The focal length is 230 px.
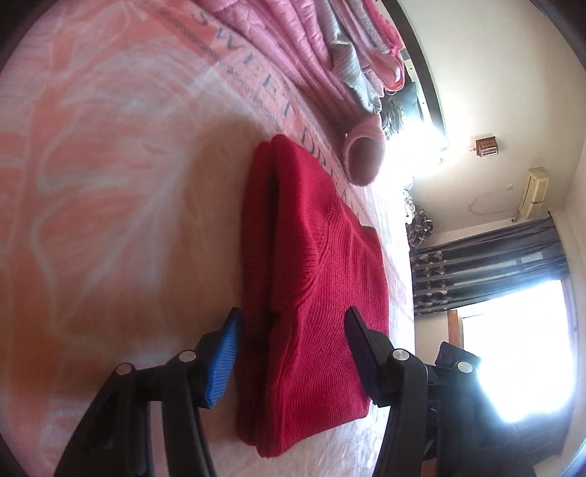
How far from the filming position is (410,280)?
1066mm

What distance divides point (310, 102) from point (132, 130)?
31.9 cm

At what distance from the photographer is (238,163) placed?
0.524 feet

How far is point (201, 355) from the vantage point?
0.248 ft

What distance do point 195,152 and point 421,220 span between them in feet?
8.691

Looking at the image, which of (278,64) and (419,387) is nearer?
(419,387)

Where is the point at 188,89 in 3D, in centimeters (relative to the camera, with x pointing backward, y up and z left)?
(-12.8, 10.9, 7.5)

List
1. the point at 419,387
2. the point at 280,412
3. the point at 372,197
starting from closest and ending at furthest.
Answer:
the point at 419,387 < the point at 280,412 < the point at 372,197

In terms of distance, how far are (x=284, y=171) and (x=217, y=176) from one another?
0.049 metres

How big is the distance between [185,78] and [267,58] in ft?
0.569

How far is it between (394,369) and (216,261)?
0.106m

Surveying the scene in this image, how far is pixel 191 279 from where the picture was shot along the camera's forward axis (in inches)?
4.31

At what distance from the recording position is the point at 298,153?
0.180 metres

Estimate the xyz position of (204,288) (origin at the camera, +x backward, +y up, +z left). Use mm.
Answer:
(-115, -26, 48)

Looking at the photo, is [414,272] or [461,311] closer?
[461,311]

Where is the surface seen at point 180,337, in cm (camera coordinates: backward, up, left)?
(-9.4, -4.7, 5.5)

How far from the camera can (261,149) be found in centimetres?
17.9

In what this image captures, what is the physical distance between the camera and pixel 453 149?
1673 millimetres

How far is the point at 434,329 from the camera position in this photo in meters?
2.262

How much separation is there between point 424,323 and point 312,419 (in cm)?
292.1

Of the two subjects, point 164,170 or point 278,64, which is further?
point 278,64

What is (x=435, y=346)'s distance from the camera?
2.142 metres

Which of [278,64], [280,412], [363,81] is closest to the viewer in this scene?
[280,412]
